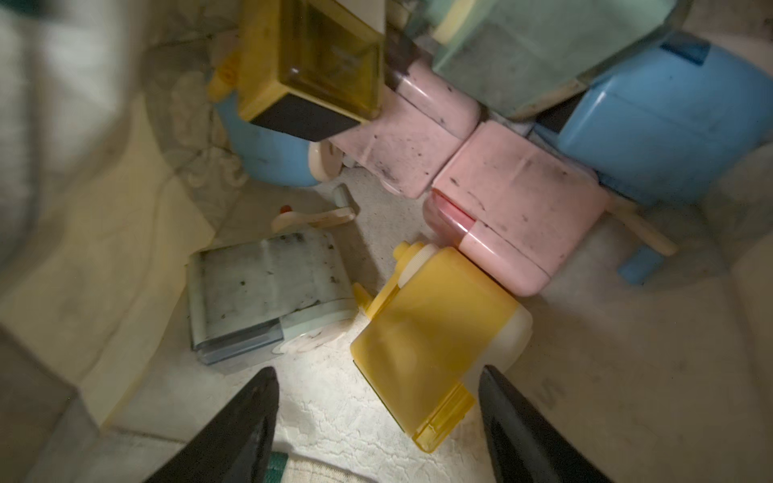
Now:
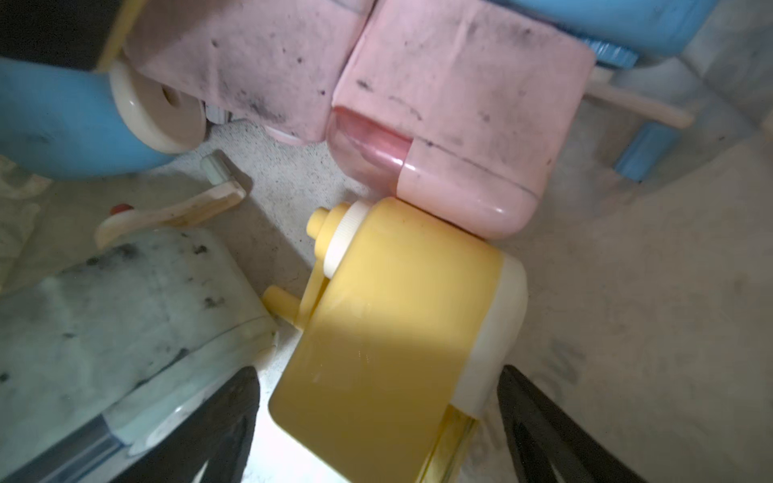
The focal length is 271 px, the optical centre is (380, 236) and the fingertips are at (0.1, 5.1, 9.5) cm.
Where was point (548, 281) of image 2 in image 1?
[553, 337]
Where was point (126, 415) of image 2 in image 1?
[289, 323]
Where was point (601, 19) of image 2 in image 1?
[621, 175]
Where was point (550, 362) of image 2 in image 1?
[538, 392]
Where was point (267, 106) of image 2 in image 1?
[391, 173]
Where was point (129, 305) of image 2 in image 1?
[296, 267]
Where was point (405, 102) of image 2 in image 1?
[476, 197]
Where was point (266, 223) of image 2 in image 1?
[361, 240]
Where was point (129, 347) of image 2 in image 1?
[294, 289]
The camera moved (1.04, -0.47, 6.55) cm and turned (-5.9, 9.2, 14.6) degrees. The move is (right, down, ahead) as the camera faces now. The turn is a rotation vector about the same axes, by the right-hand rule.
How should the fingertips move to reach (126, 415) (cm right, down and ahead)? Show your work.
Same point in image 1: (289, 323)
Lens distortion: small
With the camera's turn undone = (289, 323) rotated by (5.9, -9.2, -14.6) degrees = (265, 324)
Disparity in x = 265 − 126 = 139 px
Pixels from centre = 265 − 380 = -115 px
Depth = (focal length × move right − pixels from centre × move ahead) ÷ disparity = (271 × 1.04 − (-115) × 6.55) ÷ 139 = (281.84 − (-753.25)) ÷ 139 = 1035.09 ÷ 139 = 7.4 cm
Right of the camera ≈ -6.9 cm
Down from the camera ≈ 4.6 cm
Offset = (right, down, depth) − fingertips = (-6.9, 4.6, 7.4) − (0.1, 5.1, 9.5) = (-7.0, -0.5, -2.1) cm
Between the fingers? no
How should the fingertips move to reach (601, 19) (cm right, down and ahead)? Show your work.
Same point in image 1: (621, 175)
Lens distortion: small, but non-square pixels can throw off triangulation
Estimated depth ≈ 8.6 cm
Right of the camera ≈ 7.1 cm
Down from the camera ≈ -6.4 cm
Offset = (right, down, depth) − fingertips = (7.1, -6.4, 8.6) − (0.1, 5.1, 9.5) = (7.0, -11.5, -0.9) cm
Between the fingers? no
